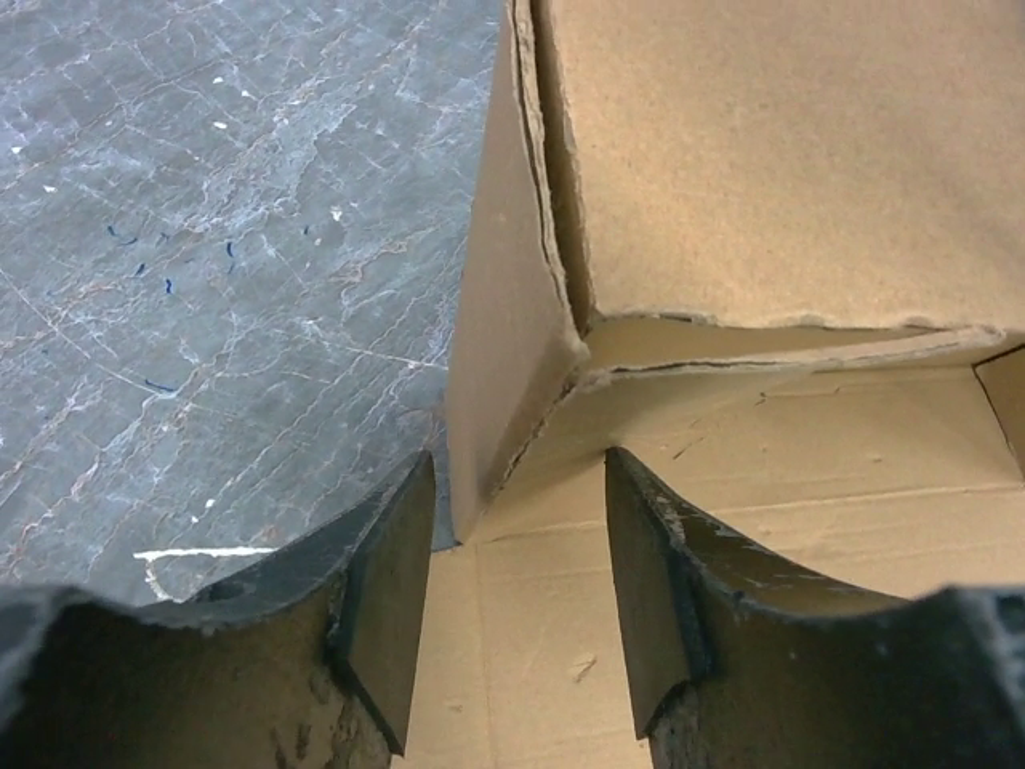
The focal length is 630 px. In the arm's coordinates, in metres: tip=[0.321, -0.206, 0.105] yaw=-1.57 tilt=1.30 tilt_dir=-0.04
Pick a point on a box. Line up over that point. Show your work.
Box: pixel (745, 273)
Spot straight below the gripper: (512, 464)
Error right in the picture ~ 0.018 m
Error up in the picture ~ -0.002 m
Picture right, in the arm's axes = (cos(yaw), sin(yaw)) = (cos(-1.57), sin(-1.57)) = (0.001, -1.000)
Picture up, in the arm's axes = (-sin(yaw), cos(yaw)) = (1.000, 0.001)
Move = error right * picture right + error up * picture up = 0.018 * (0.001, -1.000) + (-0.002) * (1.000, 0.001) = (-0.002, -0.018) m
New position = tip + move = (0.321, -0.206) + (-0.002, -0.018) = (0.319, -0.224) m
Length of the move = sqrt((-0.002)**2 + (-0.018)**2) = 0.018 m
Lined up already (within 0.02 m)? 0.018 < 0.02, so yes
